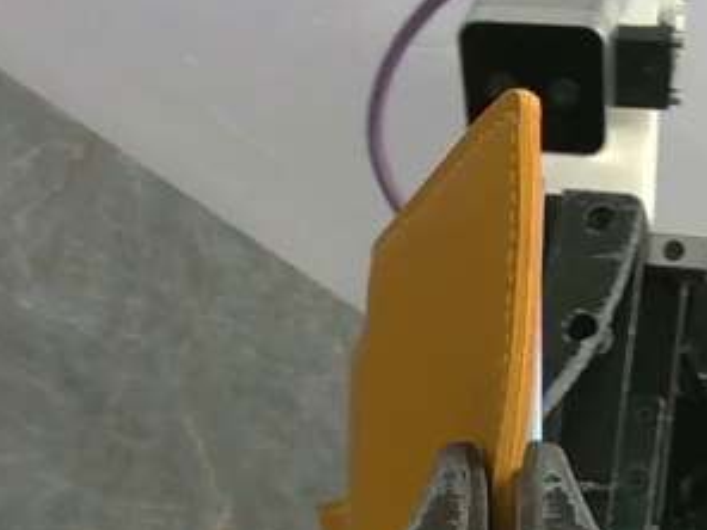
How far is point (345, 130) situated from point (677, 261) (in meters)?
0.45

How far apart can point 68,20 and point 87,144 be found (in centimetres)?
8.5

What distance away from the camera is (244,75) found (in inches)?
27.43

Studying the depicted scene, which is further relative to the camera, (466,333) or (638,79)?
(638,79)

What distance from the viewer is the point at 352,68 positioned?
2.244 feet

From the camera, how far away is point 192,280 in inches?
24.88

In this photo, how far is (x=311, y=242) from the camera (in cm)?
72.8

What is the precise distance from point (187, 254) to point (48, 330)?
132 millimetres

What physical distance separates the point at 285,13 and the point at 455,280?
1.784ft

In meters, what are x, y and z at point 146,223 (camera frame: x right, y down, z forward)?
(-0.120, -0.024, 0.645)

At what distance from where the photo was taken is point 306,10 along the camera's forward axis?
671mm

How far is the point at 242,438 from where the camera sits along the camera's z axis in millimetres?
551

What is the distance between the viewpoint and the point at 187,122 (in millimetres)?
716

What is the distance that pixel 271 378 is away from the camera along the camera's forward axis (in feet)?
1.98

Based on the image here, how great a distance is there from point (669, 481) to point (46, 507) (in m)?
0.26

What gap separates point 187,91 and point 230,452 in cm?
27.1

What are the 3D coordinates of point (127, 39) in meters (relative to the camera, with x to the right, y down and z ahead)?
(-0.139, -0.142, 0.697)

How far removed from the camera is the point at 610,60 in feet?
0.93

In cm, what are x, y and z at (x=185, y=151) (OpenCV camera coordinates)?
(-10.8, -7.4, 71.7)
